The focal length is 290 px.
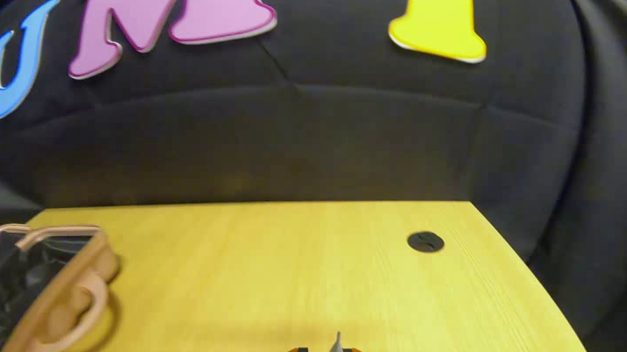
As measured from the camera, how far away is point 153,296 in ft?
0.896

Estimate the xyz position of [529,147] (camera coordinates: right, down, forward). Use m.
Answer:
(0.422, -0.092, 0.434)

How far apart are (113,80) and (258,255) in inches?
15.98

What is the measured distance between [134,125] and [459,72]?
1.751 feet

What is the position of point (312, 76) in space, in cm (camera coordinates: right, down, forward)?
(-0.3, -16.5, 38.5)

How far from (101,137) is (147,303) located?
1.156 feet

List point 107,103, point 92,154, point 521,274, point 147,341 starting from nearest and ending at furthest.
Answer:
point 147,341
point 521,274
point 107,103
point 92,154

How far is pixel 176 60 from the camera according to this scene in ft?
1.154

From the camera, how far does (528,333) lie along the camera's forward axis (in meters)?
0.186

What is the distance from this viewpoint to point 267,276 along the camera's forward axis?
1.033 feet

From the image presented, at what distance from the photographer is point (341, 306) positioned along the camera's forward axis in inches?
10.29

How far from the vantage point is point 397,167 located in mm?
470

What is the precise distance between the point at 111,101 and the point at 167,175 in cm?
19.4

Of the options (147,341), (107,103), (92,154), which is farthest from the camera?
(92,154)

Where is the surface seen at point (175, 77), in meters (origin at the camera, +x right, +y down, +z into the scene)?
(-0.206, -0.181, 0.368)

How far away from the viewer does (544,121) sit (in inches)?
16.07

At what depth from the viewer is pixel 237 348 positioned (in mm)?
207

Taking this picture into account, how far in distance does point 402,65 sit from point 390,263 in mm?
323

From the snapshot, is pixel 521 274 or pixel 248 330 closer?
pixel 248 330

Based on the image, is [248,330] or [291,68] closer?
[248,330]

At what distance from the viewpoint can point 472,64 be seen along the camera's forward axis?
371mm

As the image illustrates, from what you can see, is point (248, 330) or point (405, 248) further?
point (405, 248)

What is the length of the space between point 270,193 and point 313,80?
0.236 m
